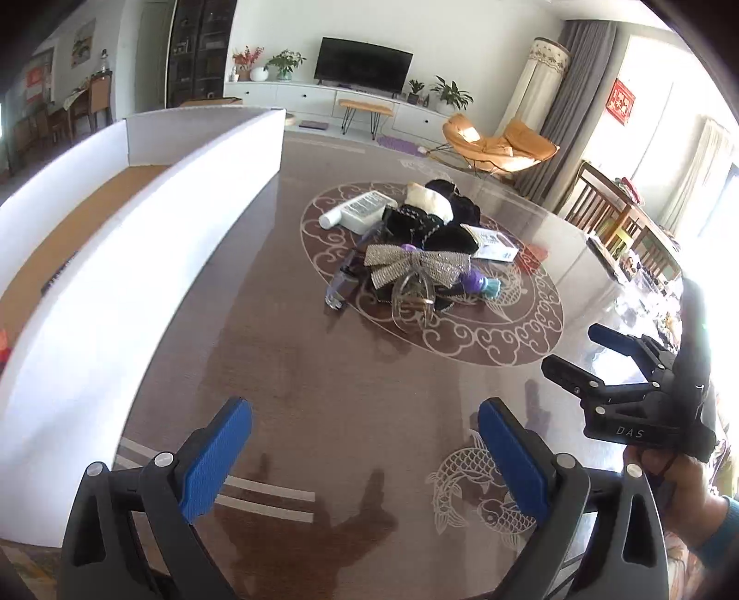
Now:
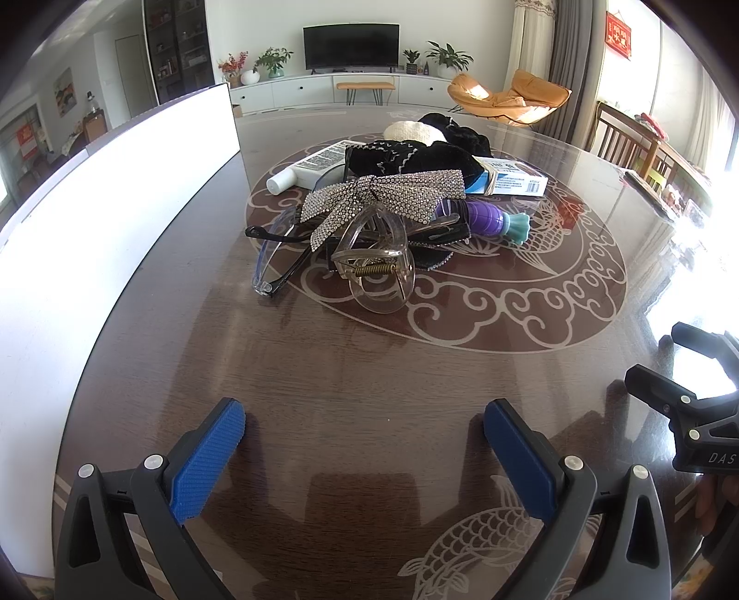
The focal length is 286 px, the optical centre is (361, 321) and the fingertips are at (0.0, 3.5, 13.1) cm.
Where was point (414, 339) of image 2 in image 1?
[426, 349]
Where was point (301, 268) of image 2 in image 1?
[356, 294]
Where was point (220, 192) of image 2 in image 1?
[271, 211]
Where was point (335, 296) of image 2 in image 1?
[378, 316]
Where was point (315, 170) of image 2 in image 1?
[357, 216]
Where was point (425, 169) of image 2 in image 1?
[447, 247]
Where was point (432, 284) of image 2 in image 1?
[436, 318]
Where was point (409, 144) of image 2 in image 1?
[433, 219]
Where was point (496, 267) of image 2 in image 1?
[473, 311]
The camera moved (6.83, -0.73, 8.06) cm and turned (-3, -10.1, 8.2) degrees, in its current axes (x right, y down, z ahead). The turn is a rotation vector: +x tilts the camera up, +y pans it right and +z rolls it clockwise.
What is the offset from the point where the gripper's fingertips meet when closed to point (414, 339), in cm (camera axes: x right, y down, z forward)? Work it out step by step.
Match in image 1: (426, 349)
Lens distortion: small
Without the rotation = (426, 349) rotated by (3, 10.1, -8.2) degrees = (484, 321)
Disparity in x = 484 - 414 = 70 px
Pixels from centre = 484 - 361 = 123 px
Depth = (focal length * move right - pixels from centre * move ahead) / disparity = (286 * 6.83 - 123 * 8.06) / 70 = (1953.38 - 991.38) / 70 = 962 / 70 = 13.7 cm
Right of the camera = (x - centre x) * depth / focal length = (414 - 361) * 13.7 / 286 = 2.5 cm
Down from the camera = (y - centre y) * depth / focal length = (339 - 321) * 13.7 / 286 = 0.9 cm
From the fingertips = (right, down, depth) - fingertips = (2.5, 0.9, 13.7) - (0.0, 3.5, 13.1) = (2.5, -2.6, 0.6) cm
Between the fingers? no
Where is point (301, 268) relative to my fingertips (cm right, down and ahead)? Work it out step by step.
Match in image 1: (356, 294)
Lens distortion: small
Without the rotation = (356, 294) rotated by (3, 10.1, -8.2) degrees = (402, 276)
Disparity in x = 402 - 301 = 101 px
Pixels from centre = 402 - 361 = 41 px
Depth = (focal length * move right - pixels from centre * move ahead) / disparity = (286 * 6.83 - 41 * 8.06) / 101 = (1953.38 - 330.46) / 101 = 1622.92 / 101 = 16.1 cm
Right of the camera = (x - centre x) * depth / focal length = (301 - 361) * 16.1 / 286 = -3.4 cm
Down from the camera = (y - centre y) * depth / focal length = (268 - 321) * 16.1 / 286 = -3.0 cm
From the fingertips = (right, down, depth) - fingertips = (-3.4, -3.0, 16.1) - (0.0, 3.5, 13.1) = (-3.4, -6.5, 3.0) cm
Between the fingers? no
